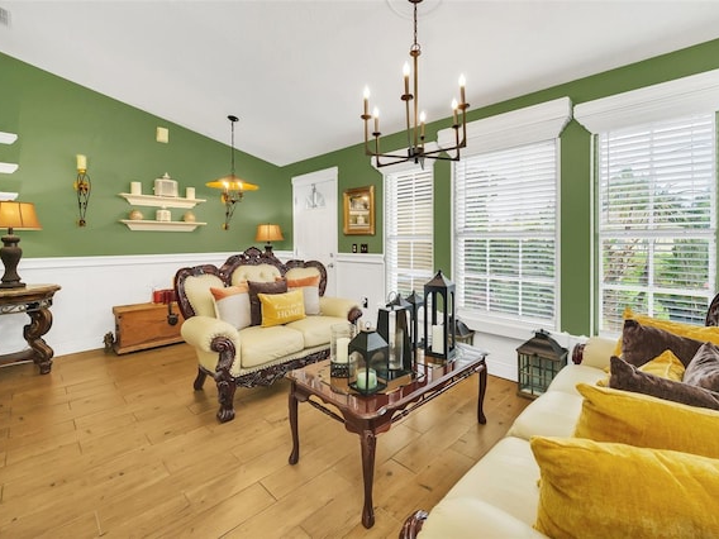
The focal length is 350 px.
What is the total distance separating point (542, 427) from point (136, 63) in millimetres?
4570

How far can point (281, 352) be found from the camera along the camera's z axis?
112 inches

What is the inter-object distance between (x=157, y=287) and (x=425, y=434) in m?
4.03

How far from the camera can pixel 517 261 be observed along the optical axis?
319cm

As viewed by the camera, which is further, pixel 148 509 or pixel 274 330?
pixel 274 330

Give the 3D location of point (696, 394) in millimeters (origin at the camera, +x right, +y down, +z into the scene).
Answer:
(983, 363, 996)

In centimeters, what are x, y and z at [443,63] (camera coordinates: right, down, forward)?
(67, -162, 274)

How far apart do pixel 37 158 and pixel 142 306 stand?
6.29 feet

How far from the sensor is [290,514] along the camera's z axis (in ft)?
5.47

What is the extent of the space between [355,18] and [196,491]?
10.1 ft

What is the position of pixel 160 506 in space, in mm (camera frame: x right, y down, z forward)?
(-979, 1168, 1745)

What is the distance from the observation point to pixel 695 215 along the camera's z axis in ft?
7.57

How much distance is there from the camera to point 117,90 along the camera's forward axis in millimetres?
4171

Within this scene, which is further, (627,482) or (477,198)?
(477,198)

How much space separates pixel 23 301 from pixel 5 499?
2.15 m

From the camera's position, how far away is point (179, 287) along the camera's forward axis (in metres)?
2.91

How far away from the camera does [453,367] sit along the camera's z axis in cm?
211

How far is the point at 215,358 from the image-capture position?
8.71 feet

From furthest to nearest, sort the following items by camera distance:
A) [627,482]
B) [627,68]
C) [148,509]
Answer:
[627,68] → [148,509] → [627,482]

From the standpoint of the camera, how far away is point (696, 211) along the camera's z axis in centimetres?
231

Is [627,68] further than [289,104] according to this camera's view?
No

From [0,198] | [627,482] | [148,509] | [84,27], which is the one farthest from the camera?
[0,198]

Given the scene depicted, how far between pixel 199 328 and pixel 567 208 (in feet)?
10.1
